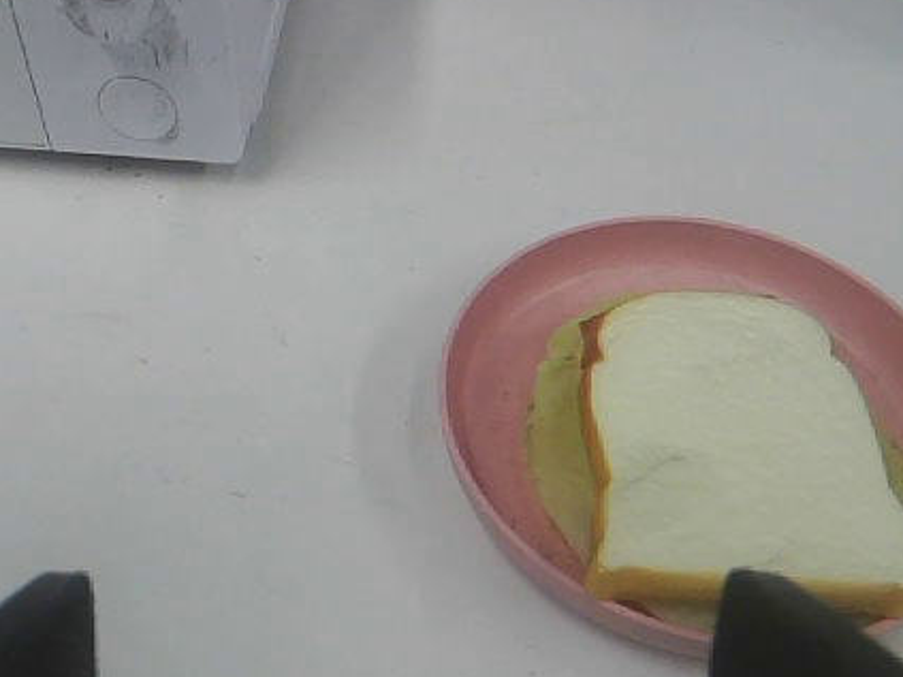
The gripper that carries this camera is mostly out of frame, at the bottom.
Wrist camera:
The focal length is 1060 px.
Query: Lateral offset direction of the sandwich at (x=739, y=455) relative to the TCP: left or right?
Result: Compared with the jaws, the sandwich at (x=739, y=455) is off to the right.
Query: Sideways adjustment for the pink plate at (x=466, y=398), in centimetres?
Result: The arm's lateral step to align the jaws with the pink plate at (x=466, y=398) is 3.1 cm right.
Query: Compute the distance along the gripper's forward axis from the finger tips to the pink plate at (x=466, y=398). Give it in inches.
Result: The forward offset of the pink plate at (x=466, y=398) from the gripper's fingertips along the tool axis is 11.9 in.
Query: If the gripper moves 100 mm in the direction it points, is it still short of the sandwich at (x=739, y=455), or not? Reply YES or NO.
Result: YES
